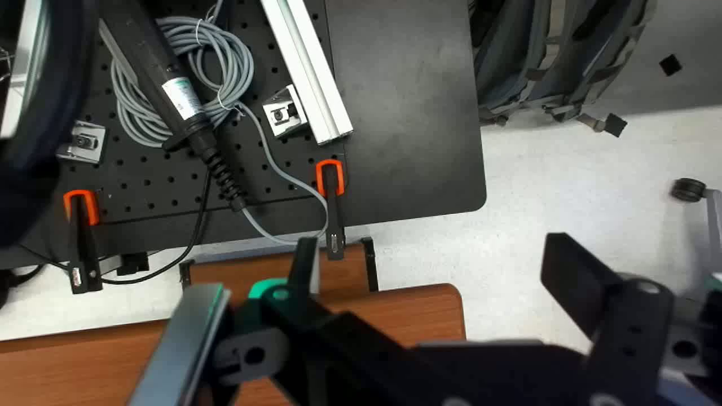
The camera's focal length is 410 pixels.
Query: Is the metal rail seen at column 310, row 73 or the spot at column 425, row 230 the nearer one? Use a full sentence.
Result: Depth-wise, of the metal rail seen at column 310, row 73 and the spot at column 425, row 230, the nearer is the metal rail seen at column 310, row 73.
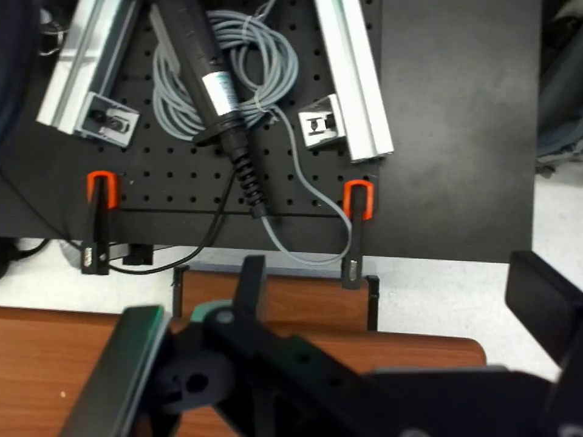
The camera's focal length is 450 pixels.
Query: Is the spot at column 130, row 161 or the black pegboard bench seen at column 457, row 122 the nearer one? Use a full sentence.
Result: Depth-wise, of the spot at column 130, row 161 and the black pegboard bench seen at column 457, row 122, the nearer is the black pegboard bench seen at column 457, row 122.
